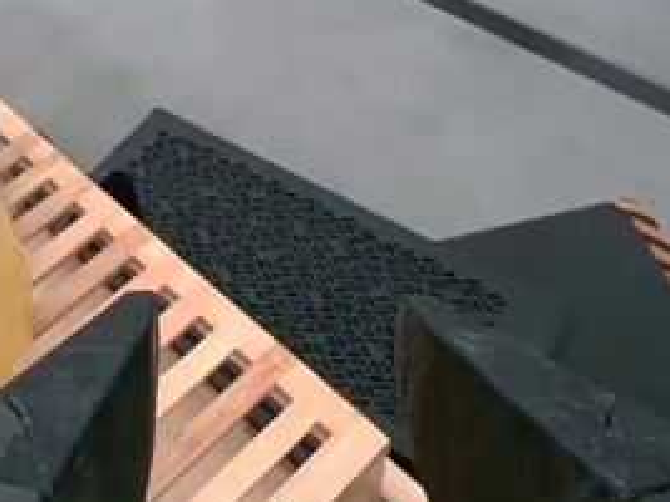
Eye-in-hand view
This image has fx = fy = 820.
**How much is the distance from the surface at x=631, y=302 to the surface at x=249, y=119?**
Around 0.85 meters

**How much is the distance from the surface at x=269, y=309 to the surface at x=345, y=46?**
Around 1.19 meters

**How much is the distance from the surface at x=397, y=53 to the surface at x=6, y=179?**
Around 1.57 meters

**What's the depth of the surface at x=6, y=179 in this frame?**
Around 0.47 meters

